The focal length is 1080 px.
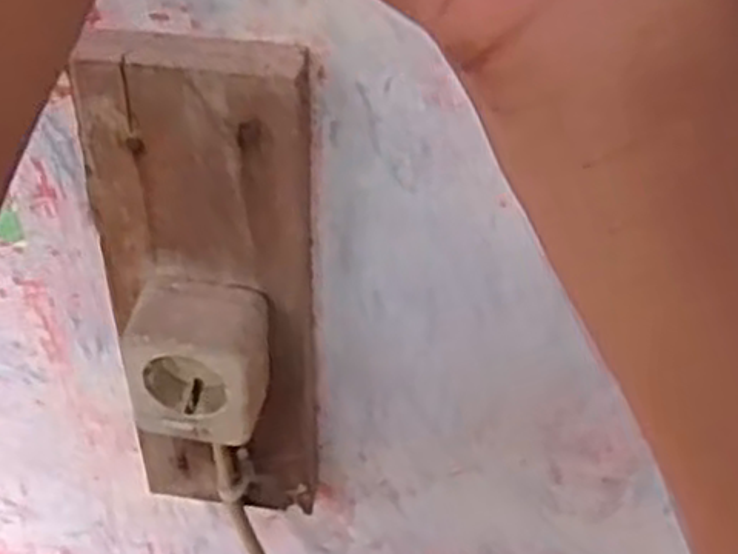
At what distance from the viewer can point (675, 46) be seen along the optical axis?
7.64 inches

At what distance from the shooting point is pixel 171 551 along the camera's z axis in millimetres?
688

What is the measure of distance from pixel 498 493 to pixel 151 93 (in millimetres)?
307

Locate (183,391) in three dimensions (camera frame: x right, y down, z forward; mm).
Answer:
(-85, 53, 494)

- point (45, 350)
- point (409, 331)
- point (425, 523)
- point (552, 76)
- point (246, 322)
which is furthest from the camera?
point (425, 523)

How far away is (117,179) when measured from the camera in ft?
1.477

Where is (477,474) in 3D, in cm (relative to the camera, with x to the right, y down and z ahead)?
(5.8, 10.6, 58.9)

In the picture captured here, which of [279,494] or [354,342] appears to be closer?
[354,342]

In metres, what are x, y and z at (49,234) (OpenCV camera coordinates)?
(-0.153, -0.020, 0.512)

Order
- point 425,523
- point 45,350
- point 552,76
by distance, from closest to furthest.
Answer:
point 552,76 → point 45,350 → point 425,523

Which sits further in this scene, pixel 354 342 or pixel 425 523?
pixel 425 523

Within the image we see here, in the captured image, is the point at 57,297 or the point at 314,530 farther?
the point at 314,530

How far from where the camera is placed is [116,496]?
0.656 metres

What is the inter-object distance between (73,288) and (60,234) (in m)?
0.036

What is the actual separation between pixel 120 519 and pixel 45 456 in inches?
2.64

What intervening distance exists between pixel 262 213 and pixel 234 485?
194mm

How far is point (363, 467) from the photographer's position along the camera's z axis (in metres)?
0.599

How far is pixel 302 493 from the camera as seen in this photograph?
0.590m

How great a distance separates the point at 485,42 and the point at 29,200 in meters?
0.349

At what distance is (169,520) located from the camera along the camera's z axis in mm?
663

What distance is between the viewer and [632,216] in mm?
221

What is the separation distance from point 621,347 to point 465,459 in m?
0.330

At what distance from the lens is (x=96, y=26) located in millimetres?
421
